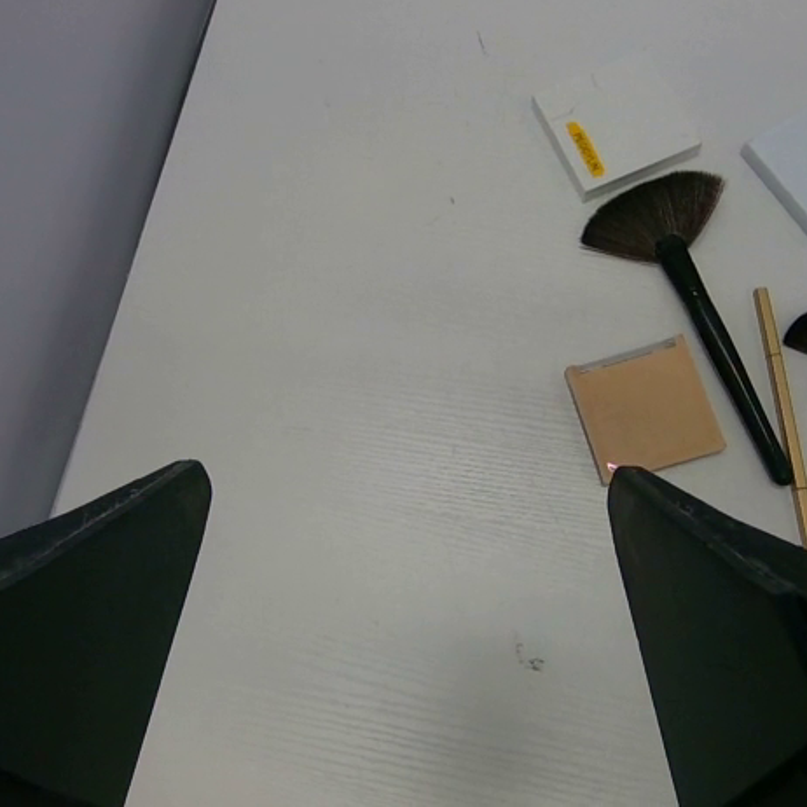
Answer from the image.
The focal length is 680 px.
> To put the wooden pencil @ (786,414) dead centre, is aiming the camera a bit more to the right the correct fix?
yes
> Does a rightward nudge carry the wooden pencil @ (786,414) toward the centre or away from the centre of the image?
away from the centre
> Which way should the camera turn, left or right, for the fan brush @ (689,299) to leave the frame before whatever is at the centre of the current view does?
left
